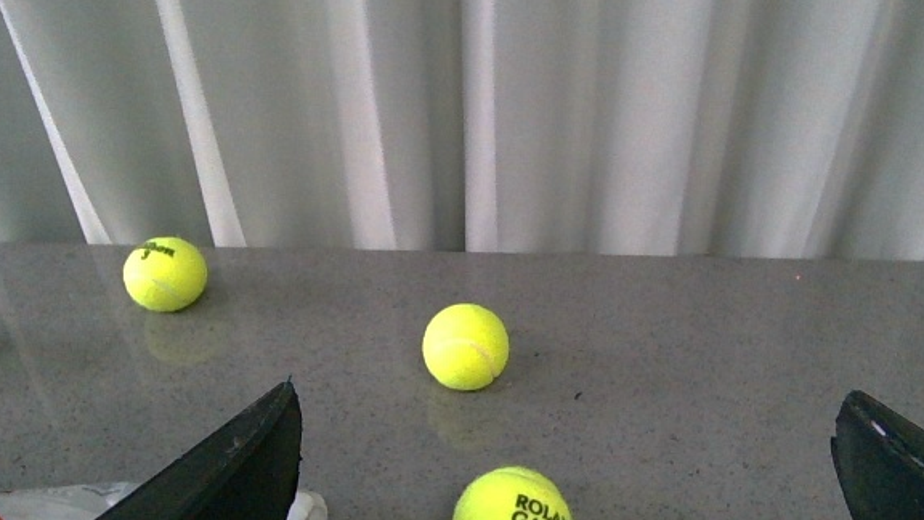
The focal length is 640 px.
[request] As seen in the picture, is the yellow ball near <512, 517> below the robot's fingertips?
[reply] yes
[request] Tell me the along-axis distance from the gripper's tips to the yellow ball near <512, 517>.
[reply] 145 mm
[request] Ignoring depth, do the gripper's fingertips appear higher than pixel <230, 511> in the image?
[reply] yes
